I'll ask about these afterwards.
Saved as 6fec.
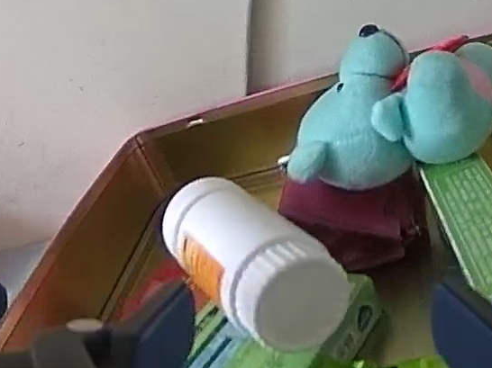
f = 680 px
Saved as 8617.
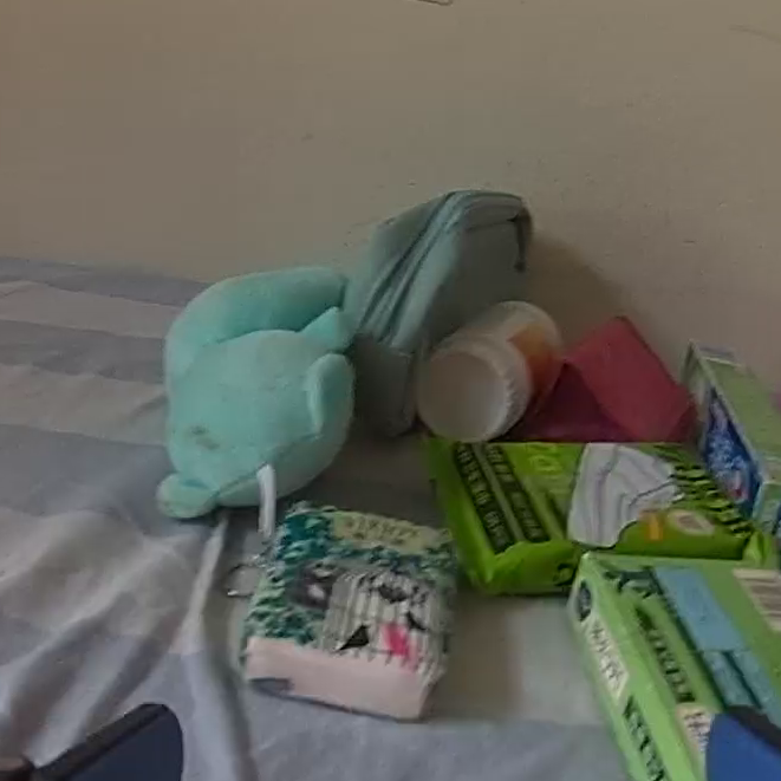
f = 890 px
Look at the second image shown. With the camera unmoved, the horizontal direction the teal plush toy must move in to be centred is right.
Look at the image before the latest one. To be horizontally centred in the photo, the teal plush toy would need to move left.
